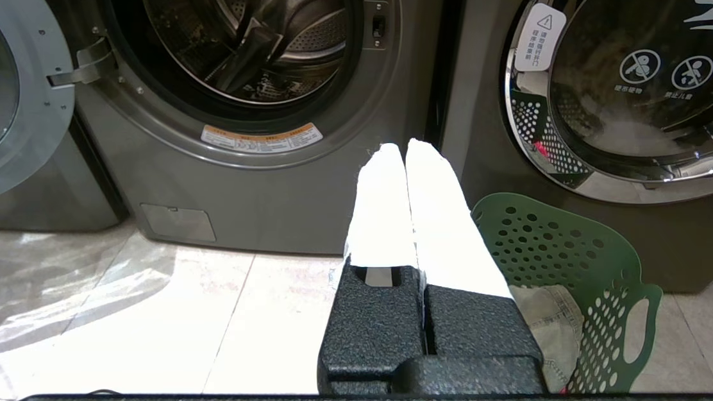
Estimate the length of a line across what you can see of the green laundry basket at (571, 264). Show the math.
Real size: about 31.7 cm
Opposite edges: (535, 200), (636, 377)
Size in the image = sqrt((636 - 535)^2 + (377 - 200)^2) = 204 px
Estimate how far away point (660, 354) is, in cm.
88.1
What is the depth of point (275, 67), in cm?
123.4
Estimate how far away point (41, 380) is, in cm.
81.9
